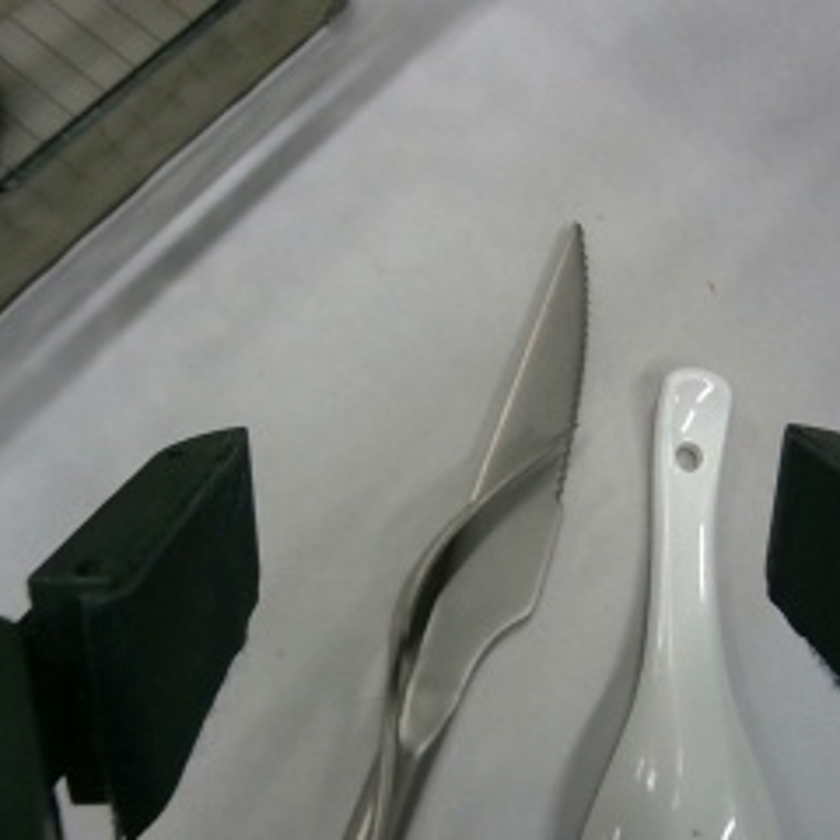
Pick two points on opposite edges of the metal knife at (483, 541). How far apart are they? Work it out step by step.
Real span ≈ 2.5 cm
Edges: (447, 525), (545, 570)
Apparent span = √((545 − 447)² + (570 − 525)²) = 108 px
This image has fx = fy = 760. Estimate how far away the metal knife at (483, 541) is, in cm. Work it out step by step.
Distance from the camera = focal length × real span ÷ apparent span = 760 × 2.5 ÷ 108 = 17.6 cm
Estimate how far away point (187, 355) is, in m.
0.18
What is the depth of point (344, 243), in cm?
18.9
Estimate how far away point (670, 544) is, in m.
0.17
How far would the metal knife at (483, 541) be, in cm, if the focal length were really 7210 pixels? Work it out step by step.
Distance from the camera = focal length × real span ÷ apparent span = 7210 × 2.5 ÷ 108 = 166.9 cm
